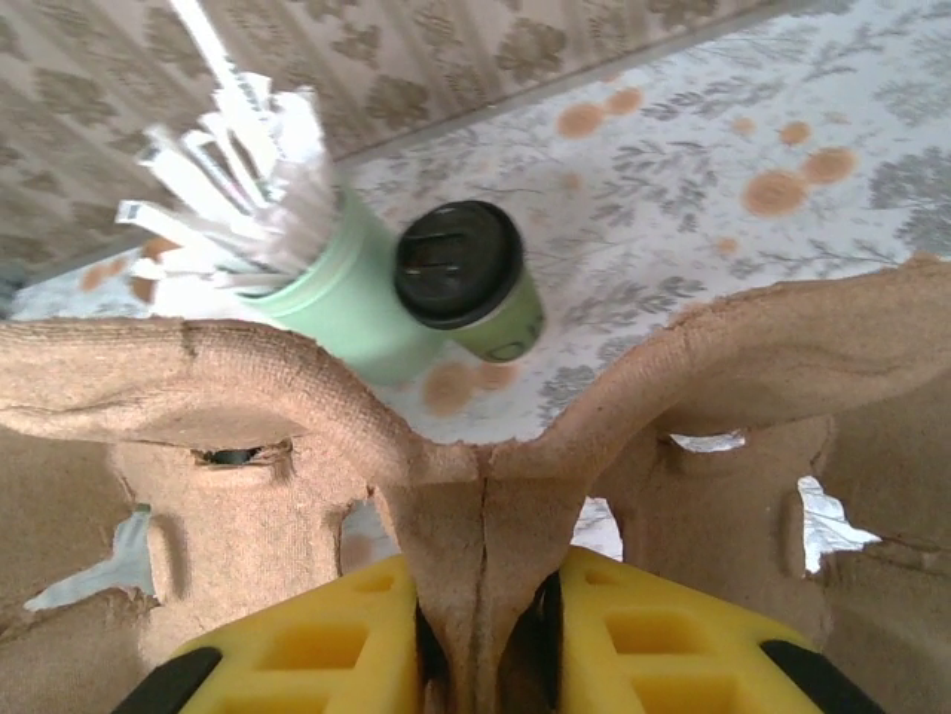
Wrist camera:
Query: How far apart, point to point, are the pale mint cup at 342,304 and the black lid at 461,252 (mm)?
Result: 85
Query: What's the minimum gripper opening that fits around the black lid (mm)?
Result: 83
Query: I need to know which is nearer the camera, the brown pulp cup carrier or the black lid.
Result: brown pulp cup carrier
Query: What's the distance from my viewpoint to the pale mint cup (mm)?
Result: 374
